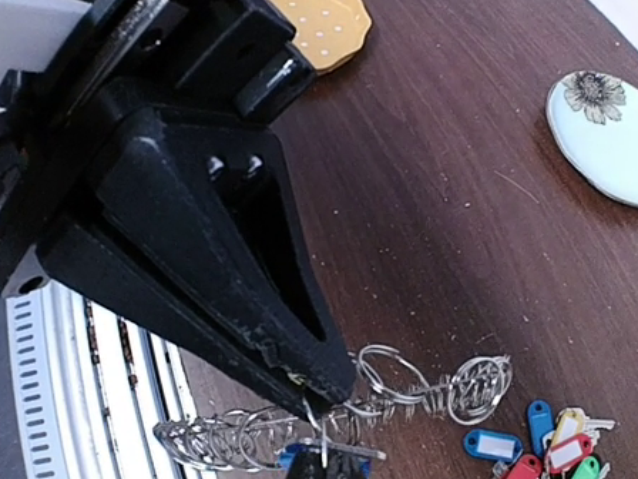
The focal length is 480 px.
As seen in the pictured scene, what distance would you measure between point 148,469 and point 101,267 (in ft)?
0.982

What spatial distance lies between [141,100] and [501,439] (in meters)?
0.362

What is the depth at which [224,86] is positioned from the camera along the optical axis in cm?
11.8

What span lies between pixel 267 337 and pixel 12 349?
377 mm

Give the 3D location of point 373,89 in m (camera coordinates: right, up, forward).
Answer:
(0.060, 0.164, 0.510)

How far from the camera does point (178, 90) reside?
0.343 feet

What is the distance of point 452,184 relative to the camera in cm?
45.4

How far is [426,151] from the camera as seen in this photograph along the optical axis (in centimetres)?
47.1

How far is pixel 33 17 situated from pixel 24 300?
0.391 meters

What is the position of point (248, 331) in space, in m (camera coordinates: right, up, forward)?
(-0.015, -0.020, 0.103)

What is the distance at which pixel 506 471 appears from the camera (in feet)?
1.088

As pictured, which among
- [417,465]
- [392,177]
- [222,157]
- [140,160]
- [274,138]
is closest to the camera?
[140,160]

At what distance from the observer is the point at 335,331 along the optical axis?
12.6 centimetres

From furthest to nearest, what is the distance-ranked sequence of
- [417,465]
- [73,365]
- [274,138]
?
[73,365] → [417,465] → [274,138]

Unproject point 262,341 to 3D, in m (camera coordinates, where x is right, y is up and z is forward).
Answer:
(-0.012, -0.022, 0.104)

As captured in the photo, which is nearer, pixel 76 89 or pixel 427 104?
pixel 76 89

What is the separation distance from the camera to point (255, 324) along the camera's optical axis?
102mm

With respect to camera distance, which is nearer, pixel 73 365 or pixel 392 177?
pixel 73 365

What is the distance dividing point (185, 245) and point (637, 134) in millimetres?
579

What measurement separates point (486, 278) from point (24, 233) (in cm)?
38.0

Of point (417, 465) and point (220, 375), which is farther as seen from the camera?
point (220, 375)

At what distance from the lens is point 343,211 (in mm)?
439

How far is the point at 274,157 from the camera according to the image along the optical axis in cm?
13.5
